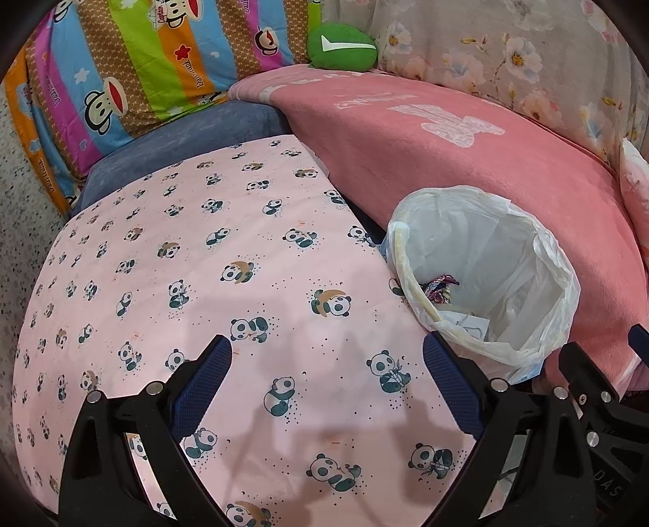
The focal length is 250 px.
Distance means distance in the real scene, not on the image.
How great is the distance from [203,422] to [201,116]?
0.988 meters

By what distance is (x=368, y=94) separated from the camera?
0.573m

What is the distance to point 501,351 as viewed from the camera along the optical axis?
156mm

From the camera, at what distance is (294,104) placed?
607 mm

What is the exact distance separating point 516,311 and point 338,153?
503 mm

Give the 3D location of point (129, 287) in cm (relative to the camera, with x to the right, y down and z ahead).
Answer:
(-24.1, 3.0, 23.7)

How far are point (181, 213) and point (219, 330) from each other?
212mm

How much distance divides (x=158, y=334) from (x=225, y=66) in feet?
3.552

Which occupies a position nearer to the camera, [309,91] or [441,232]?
[441,232]

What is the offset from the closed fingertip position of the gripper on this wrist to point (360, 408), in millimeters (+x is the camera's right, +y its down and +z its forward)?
(26, 71, 29)

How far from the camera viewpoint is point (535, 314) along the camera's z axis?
0.243 metres

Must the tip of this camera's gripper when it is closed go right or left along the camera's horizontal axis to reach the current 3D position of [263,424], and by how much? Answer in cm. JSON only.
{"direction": "left", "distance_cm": 4.6}

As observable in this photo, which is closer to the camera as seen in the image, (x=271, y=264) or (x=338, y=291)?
(x=338, y=291)

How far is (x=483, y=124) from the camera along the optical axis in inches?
17.82

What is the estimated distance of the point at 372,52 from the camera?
889mm

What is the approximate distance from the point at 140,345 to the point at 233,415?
0.124 meters

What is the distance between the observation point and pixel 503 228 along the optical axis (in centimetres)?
30.2

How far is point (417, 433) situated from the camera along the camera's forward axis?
0.142 meters

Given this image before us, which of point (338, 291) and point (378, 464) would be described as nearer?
point (378, 464)

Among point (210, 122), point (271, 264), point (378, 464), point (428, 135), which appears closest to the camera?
point (378, 464)

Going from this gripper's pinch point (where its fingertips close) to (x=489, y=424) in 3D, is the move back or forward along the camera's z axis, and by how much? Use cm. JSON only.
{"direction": "back", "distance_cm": 8.2}

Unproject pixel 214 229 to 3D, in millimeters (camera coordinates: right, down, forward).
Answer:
(-140, -43, 293)

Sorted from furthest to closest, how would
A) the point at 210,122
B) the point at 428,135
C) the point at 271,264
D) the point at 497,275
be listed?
the point at 210,122, the point at 428,135, the point at 497,275, the point at 271,264

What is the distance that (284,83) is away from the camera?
72.3 centimetres

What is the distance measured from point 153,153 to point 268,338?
0.689m

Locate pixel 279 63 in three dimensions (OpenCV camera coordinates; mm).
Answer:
(-217, -953, 891)

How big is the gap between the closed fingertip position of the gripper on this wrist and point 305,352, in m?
0.073
